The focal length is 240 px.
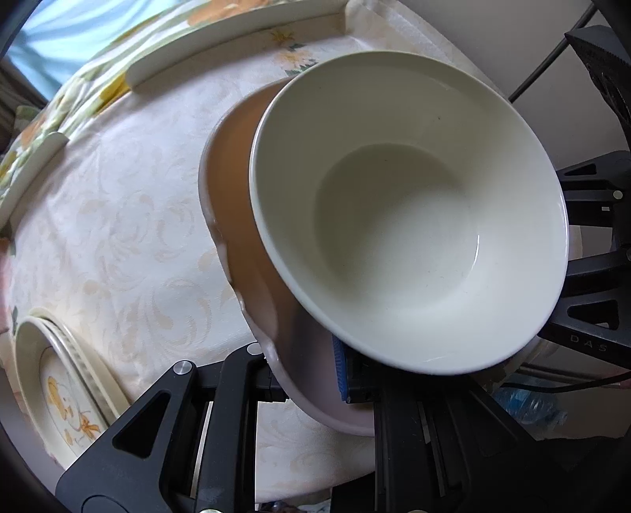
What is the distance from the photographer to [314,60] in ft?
0.592

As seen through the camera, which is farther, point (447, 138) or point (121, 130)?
point (121, 130)

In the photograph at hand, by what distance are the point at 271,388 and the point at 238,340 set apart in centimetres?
6.8

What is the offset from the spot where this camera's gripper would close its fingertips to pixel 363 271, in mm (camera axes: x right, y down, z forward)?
(19, -23, -35)

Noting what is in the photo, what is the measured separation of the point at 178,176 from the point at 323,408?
0.536ft

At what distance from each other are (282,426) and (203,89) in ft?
0.865

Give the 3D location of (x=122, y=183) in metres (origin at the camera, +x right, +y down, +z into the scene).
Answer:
(-0.157, -0.047, 0.148)

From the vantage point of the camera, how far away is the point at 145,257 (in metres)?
0.134

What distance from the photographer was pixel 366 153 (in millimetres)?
105

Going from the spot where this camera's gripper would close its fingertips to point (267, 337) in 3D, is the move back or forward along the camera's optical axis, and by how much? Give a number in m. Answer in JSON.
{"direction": "back", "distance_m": 0.062}

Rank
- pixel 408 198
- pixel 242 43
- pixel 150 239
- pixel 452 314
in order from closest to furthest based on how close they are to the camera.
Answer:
pixel 452 314 < pixel 408 198 < pixel 150 239 < pixel 242 43

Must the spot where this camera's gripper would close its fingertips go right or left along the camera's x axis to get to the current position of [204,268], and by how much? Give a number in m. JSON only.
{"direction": "left", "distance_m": 0.065}

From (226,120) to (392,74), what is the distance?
2.77 inches

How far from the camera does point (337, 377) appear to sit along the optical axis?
0.070 meters

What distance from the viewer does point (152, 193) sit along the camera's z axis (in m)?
0.146

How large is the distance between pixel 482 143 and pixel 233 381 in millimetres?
135

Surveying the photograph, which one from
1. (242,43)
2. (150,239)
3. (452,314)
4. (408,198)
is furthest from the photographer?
(242,43)

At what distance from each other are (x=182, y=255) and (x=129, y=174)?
94mm

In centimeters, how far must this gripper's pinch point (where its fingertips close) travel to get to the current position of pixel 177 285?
8.5

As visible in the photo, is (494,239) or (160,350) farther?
(160,350)

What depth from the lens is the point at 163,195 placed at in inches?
5.71

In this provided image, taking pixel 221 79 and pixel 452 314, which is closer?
pixel 452 314

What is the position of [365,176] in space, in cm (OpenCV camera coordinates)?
(2.2, -2.9, 10.4)

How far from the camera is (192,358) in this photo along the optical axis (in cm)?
12.0

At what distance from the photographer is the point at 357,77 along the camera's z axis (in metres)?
0.081

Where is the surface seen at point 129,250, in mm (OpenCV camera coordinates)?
(-131, 6, 135)

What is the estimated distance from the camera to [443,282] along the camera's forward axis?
0.092m
